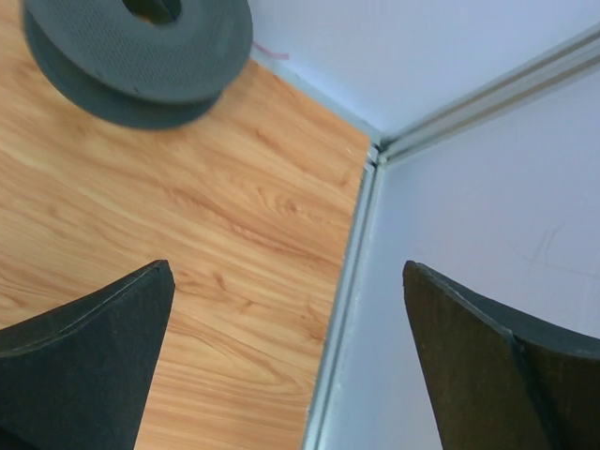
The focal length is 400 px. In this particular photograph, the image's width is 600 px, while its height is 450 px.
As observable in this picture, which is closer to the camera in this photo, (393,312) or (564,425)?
(564,425)

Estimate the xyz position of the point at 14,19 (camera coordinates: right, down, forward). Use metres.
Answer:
(-0.254, -0.183, 0.348)

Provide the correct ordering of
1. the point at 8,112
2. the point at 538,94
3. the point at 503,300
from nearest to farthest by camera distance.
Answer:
the point at 8,112 → the point at 503,300 → the point at 538,94

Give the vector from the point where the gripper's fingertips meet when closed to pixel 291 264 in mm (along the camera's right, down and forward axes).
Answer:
(-1, 27, 304)

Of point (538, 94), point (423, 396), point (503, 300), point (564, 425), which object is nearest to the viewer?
point (564, 425)

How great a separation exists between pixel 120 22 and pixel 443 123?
38.9 centimetres

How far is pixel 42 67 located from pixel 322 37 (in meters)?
0.295

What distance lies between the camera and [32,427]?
6.8 cm

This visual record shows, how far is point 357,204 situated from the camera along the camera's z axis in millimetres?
543

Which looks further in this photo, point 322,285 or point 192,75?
point 322,285

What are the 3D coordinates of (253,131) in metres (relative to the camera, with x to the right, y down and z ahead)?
(-0.053, -0.107, 0.461)

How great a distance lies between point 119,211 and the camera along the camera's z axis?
36.4 cm

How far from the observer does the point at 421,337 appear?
0.432 ft

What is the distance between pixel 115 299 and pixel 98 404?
25 millimetres

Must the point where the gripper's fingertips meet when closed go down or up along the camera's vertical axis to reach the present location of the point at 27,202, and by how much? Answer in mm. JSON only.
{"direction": "up", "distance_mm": 36}

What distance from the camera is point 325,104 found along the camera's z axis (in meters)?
0.541

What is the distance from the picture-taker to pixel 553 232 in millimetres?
362

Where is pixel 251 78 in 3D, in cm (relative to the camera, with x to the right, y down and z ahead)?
(-5.8, -17.5, 47.6)

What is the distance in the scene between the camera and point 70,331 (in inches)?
3.23

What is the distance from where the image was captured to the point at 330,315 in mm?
479

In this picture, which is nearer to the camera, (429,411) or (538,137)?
(429,411)

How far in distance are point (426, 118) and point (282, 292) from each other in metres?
0.307

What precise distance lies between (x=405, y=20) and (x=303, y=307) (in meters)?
0.329

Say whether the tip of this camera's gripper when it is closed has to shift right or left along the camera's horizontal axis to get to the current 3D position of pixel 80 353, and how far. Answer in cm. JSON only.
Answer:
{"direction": "left", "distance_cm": 3.7}

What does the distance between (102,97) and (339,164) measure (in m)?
0.286

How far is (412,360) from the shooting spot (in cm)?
42.8

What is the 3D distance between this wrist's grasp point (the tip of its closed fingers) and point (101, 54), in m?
0.269
